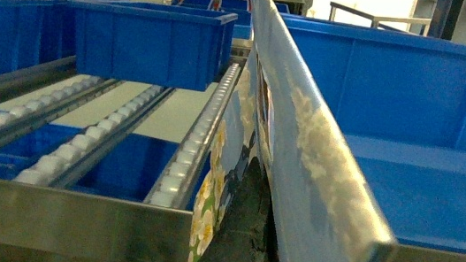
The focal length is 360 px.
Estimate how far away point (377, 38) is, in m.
0.505
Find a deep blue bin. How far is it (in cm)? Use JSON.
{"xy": [178, 61], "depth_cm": 80.2}
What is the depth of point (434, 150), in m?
0.528
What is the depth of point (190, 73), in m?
0.809
